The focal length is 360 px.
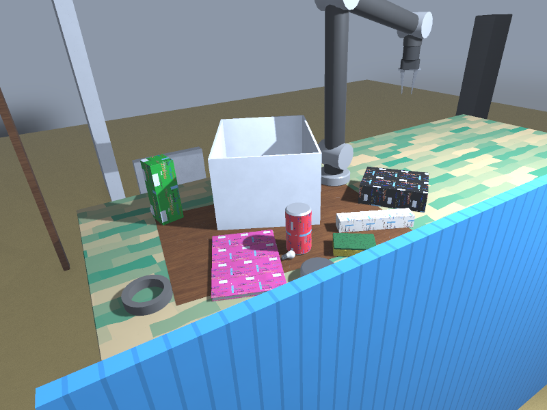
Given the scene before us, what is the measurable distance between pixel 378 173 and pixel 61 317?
1.535 m

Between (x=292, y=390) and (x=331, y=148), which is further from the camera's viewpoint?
(x=331, y=148)

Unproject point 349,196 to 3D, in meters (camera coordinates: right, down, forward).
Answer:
(0.255, -0.029, 1.194)

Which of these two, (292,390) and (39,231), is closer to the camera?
(292,390)

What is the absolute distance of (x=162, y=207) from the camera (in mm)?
1054

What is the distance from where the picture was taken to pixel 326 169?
127.5 cm

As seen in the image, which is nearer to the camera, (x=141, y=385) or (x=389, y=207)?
(x=141, y=385)

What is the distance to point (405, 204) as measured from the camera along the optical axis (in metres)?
1.091

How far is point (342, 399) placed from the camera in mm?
541

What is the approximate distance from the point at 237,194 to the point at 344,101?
47.7 cm

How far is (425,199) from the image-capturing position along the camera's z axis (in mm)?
1059

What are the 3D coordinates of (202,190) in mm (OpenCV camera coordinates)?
(-256, -50, 1279)

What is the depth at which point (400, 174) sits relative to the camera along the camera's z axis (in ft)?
3.847

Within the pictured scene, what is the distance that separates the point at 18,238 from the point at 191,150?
1.231m

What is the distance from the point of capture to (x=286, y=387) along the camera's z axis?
45.2 cm

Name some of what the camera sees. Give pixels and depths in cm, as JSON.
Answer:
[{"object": "can", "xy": [298, 227], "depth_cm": 87.7}, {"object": "box", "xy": [162, 188], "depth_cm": 103.4}]

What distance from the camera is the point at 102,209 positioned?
1187 millimetres

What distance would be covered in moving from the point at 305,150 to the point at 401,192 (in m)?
0.349
